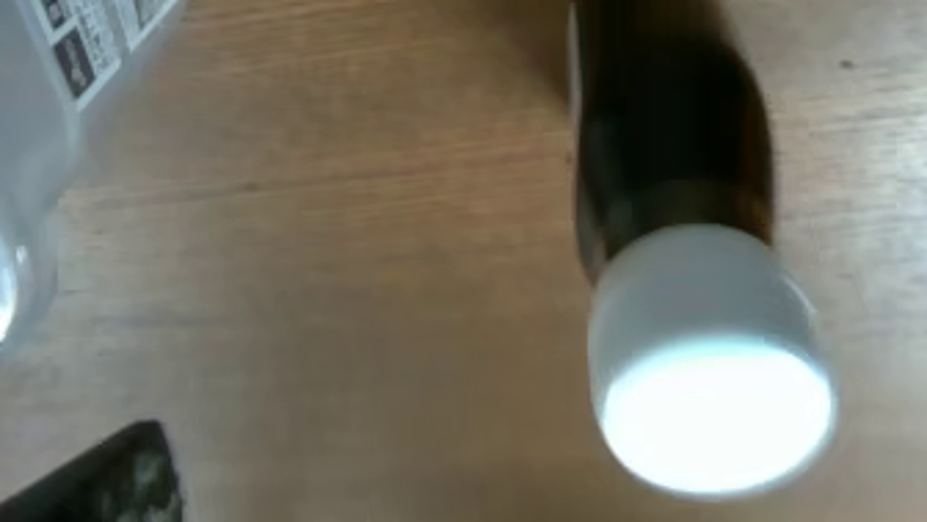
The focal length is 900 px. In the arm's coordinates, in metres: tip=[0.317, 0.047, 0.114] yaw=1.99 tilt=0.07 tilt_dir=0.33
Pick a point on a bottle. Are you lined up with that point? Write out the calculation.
Bottle: pixel (680, 247)
Where the gripper would land: (543, 31)
Offset right in the image ≈ 0.018 m
Offset up in the image ≈ 0.007 m, ignoring height (the point only appears below the landing spot because of the viewpoint)
Image right, in the arm's axes = (cos(yaw), sin(yaw)) = (cos(1.99), sin(1.99)) = (-0.407, 0.913)
Image up, in the arm's axes = (-sin(yaw), cos(yaw)) = (-0.913, -0.407)
Move = offset right × image right + offset up × image up = 0.018 × (-0.407, 0.913) + 0.007 × (-0.913, -0.407) = (-0.014, 0.014) m
New position = tip + move = (0.317, 0.047) + (-0.014, 0.014) = (0.303, 0.061) m
Length of the move = √((-0.014)² + 0.014²) = 0.01980 m
Lined up (within 0.02 m)? 0.01980 < 0.02, so yes
